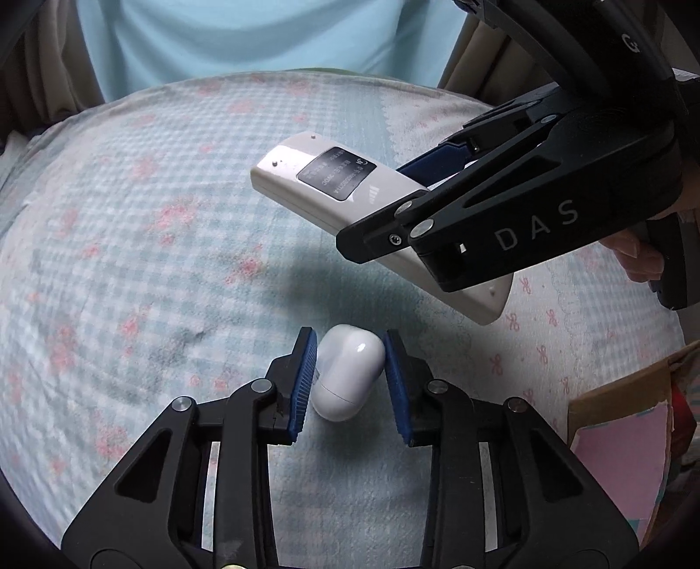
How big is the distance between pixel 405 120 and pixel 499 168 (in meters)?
0.298

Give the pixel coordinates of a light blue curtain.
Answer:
(262, 39)

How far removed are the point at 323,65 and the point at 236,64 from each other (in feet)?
0.816

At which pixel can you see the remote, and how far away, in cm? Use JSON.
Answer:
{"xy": [332, 192], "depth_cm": 13.1}

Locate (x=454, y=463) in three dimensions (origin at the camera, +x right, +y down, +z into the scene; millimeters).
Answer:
(23, 43, 45)

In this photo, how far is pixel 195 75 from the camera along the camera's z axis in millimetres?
543

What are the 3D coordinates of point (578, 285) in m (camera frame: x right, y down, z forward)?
(0.235, 0.018, 0.202)

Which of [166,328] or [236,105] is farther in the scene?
[236,105]

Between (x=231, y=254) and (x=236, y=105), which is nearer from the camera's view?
(x=231, y=254)

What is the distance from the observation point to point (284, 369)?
0.087 m

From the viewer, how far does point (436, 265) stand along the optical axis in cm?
6.8

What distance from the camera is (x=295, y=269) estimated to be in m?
0.181

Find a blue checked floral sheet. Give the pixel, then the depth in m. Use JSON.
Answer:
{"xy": [131, 262], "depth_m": 0.161}

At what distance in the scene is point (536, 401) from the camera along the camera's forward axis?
0.143 metres

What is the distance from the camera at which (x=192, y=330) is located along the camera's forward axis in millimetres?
147

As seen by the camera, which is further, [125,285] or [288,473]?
[125,285]

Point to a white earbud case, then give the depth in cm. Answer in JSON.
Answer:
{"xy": [345, 372], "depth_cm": 8.9}

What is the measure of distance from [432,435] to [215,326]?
14.1cm

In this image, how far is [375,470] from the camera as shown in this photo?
0.117m

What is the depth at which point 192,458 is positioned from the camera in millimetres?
46

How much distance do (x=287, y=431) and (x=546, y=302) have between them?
0.226 metres
